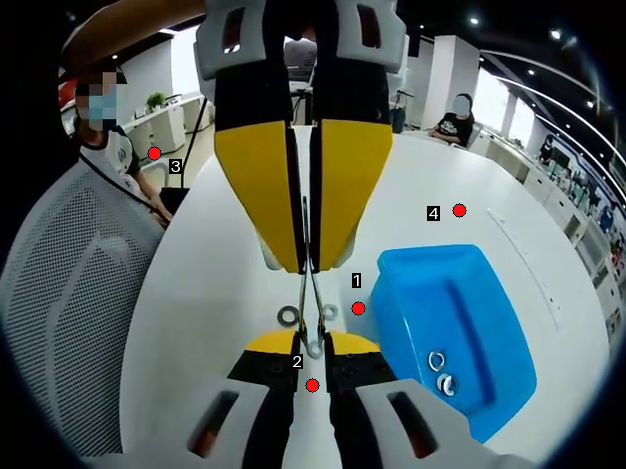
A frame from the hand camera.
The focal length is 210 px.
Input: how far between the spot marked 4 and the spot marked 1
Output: 11.1 inches.
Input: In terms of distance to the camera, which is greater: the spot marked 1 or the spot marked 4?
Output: The spot marked 4.
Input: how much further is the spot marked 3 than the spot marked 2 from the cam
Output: 89.7 inches.
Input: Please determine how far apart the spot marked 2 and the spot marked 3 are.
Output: 148.4 inches.
